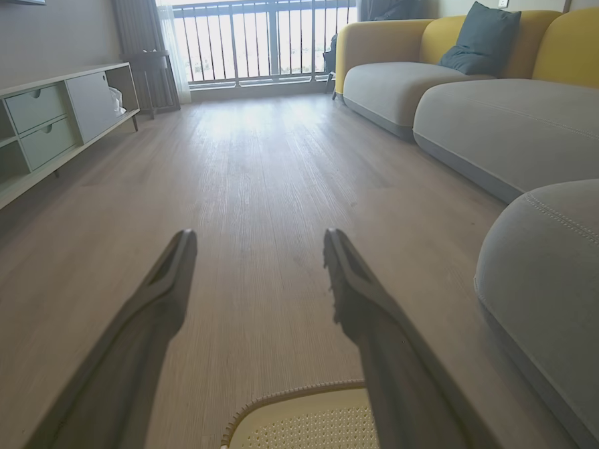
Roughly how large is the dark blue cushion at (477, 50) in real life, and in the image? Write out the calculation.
Physical size ≈ 35.7 cm
Edges: (469, 74), (491, 9)
Apparent size = sqrt((491 - 469)^2 + (74 - 9)^2) = 69 px
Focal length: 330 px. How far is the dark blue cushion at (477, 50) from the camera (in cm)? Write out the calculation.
Distance = focal length * physical size / apparent size = 330 * 35.7 / 69 = 170.7 cm
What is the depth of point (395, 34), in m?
2.410
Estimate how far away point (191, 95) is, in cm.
342.7
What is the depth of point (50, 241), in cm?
114.4
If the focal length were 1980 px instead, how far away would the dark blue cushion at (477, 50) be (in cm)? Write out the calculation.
Distance = focal length * physical size / apparent size = 1980 * 35.7 / 69 = 1024.4 cm
